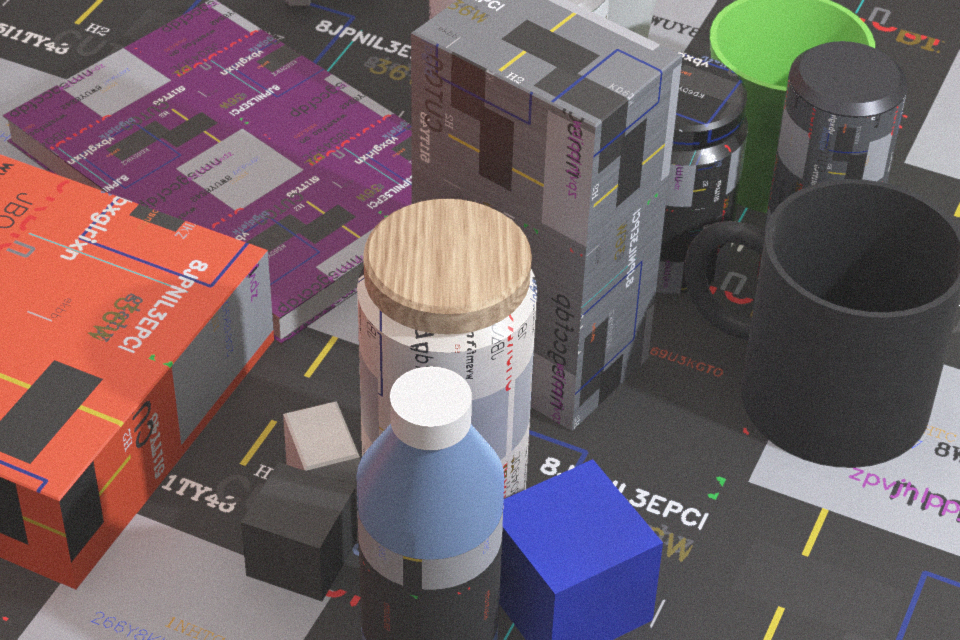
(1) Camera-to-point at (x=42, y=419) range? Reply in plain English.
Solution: Depth: 86.2 cm.
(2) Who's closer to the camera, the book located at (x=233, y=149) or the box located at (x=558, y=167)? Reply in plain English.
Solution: Going with the box.
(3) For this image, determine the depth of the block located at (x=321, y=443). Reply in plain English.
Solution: Maybe 88.8 cm.
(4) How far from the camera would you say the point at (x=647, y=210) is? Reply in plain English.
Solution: I'd estimate 89.6 cm.
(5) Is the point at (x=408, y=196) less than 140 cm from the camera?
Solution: Yes
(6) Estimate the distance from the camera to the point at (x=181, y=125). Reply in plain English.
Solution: 106.6 cm, roughly.
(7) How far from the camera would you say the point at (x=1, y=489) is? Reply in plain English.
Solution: The camera is 84.7 cm from the point at (x=1, y=489).
